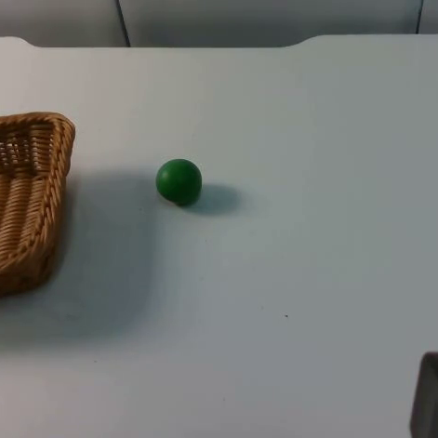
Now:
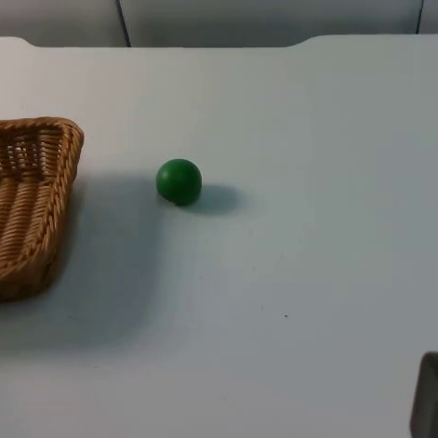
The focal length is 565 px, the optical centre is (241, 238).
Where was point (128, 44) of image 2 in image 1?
[128, 43]
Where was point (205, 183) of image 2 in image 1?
[204, 183]
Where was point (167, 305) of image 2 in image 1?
[165, 304]
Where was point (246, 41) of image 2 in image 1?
[246, 41]
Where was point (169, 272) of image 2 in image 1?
[167, 271]
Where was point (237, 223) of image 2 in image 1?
[236, 222]
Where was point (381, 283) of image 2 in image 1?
[381, 282]
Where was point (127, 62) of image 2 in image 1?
[126, 61]
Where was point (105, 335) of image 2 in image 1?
[102, 334]
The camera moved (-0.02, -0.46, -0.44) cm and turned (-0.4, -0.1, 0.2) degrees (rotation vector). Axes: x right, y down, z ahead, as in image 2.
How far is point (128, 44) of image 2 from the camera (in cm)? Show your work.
In image 1: (128, 43)
Lens distortion: small
With the camera's turn undone = (128, 43) rotated by (0.4, 0.1, -0.2) degrees = (128, 39)
Shift in y = 39 - 44 = -5 px, too small to triangulate
Depth by eye ≈ 83.1 cm
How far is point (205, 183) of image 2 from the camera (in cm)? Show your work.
In image 1: (204, 183)
Lens distortion: small
With the camera's turn undone = (204, 183) rotated by (0.4, 0.1, -0.2) degrees = (205, 179)
Shift in y = 179 - 183 = -4 px, too small to triangulate
Depth by eye ≈ 57.6 cm
